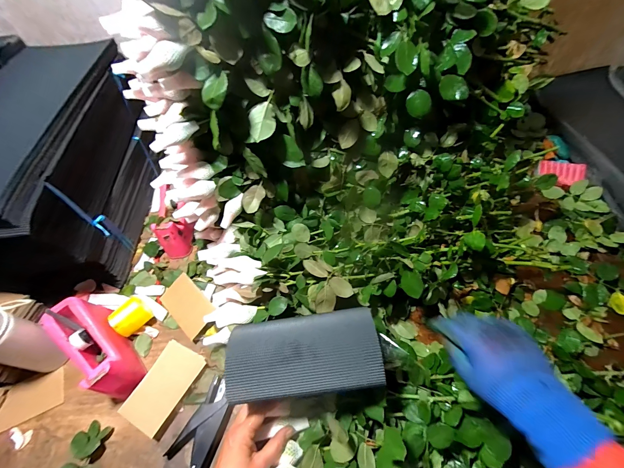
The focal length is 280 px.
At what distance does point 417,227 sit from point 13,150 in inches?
34.75

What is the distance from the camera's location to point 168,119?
0.45 meters

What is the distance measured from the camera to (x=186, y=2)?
1.127ft

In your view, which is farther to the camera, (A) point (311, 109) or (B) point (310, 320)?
(A) point (311, 109)

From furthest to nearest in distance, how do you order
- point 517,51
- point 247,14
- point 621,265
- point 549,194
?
1. point 549,194
2. point 621,265
3. point 517,51
4. point 247,14

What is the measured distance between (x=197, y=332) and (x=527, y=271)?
0.74m

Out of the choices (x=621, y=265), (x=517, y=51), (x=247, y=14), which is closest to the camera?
(x=247, y=14)

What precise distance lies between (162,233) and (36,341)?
0.35 m

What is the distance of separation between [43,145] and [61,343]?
352 mm

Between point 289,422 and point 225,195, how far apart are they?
40.8cm

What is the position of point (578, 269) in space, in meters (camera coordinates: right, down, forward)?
(0.610, 0.082, 0.641)

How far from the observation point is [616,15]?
0.83 meters

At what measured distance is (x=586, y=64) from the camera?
934 millimetres

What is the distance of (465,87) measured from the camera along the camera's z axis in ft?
1.51

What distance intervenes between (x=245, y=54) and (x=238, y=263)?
1.174 feet

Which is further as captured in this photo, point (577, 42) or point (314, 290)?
point (577, 42)

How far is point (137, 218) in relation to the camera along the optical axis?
2.397ft

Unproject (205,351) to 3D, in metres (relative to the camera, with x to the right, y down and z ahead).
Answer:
(-0.220, 0.244, 0.582)

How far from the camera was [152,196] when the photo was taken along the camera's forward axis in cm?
80.7

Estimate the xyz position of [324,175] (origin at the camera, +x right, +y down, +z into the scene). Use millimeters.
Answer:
(26, -121, 587)

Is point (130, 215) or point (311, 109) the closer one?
point (311, 109)

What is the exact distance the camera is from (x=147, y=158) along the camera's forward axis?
796 mm

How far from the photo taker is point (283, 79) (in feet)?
1.50
